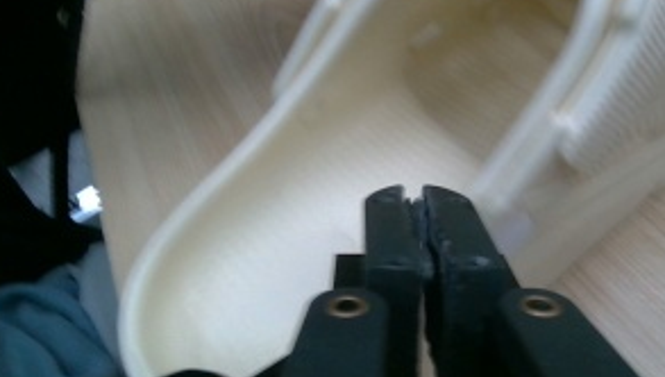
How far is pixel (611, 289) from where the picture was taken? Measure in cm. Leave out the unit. 14.8
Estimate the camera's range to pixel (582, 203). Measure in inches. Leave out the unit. 5.1
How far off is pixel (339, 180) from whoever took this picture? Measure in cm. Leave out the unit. 19.5
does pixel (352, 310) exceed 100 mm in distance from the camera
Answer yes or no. no
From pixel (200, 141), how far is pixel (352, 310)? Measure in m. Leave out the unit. 0.197
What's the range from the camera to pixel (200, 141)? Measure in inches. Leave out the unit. 9.9
